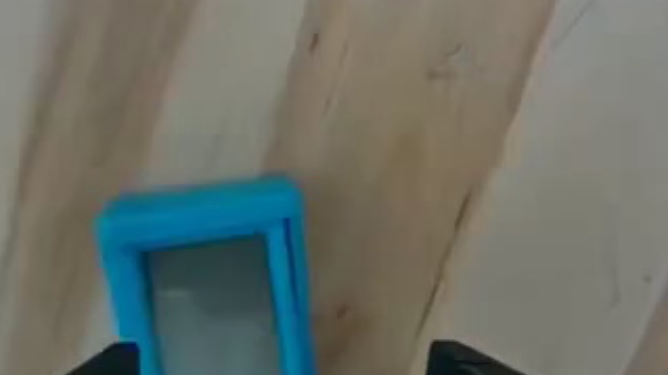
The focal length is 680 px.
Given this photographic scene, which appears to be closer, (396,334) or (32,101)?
(32,101)

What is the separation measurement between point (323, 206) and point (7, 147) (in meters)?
0.058

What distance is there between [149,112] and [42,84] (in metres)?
0.019

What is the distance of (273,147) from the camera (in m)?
0.124

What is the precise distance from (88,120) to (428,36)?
2.43 inches

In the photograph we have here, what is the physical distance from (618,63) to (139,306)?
9.7cm

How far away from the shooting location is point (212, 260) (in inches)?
4.45

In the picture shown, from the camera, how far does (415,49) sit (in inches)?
4.97

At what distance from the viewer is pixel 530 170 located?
0.445 feet

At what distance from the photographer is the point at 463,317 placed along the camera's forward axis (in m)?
0.140

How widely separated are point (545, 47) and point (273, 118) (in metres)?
0.050

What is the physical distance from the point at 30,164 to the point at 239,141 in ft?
0.124

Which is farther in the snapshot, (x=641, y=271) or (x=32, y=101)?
(x=641, y=271)

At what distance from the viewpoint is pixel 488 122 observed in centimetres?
13.2

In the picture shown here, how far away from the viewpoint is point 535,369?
0.478 ft

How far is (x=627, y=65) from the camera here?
0.444ft

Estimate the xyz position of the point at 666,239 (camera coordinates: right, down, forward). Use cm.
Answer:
(6.5, 1.1, 14.5)

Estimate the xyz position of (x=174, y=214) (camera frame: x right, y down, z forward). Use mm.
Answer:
(-26, 4, 109)

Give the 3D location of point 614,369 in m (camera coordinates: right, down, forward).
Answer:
(0.058, 0.039, 0.149)

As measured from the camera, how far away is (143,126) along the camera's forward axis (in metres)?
0.119

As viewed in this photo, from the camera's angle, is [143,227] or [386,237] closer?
[143,227]
